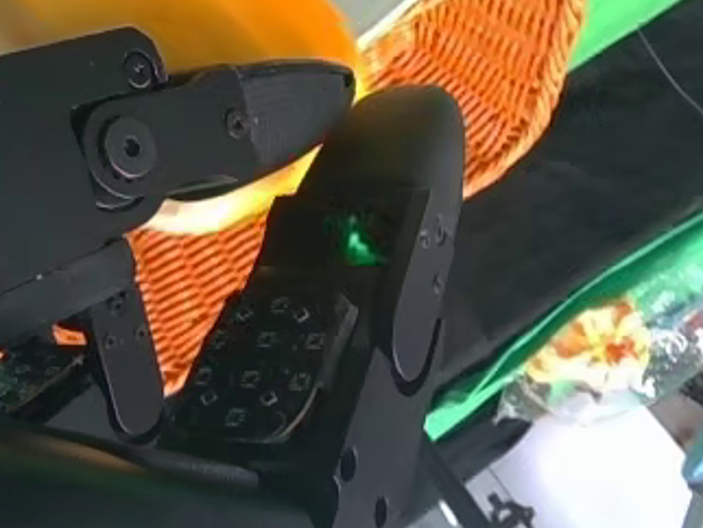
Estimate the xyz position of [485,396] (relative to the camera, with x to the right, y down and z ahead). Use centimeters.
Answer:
(16.1, 16.0, 101.7)

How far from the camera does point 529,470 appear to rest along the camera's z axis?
191.5 centimetres

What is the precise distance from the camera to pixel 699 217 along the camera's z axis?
972 millimetres

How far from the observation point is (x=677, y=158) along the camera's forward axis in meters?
0.963

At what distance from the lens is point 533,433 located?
194.9 centimetres

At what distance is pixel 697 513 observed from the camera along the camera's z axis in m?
1.479

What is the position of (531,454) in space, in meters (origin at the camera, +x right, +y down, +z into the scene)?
(0.410, 0.438, 1.928)

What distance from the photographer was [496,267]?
3.025 ft

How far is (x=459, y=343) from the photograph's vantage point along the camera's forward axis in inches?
35.31

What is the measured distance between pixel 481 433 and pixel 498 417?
0.069 meters

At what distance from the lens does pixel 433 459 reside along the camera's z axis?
0.825 meters

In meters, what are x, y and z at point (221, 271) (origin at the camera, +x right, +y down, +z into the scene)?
(-0.065, 0.004, 0.425)

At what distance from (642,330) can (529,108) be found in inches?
22.95

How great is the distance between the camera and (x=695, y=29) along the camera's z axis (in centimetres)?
102.5
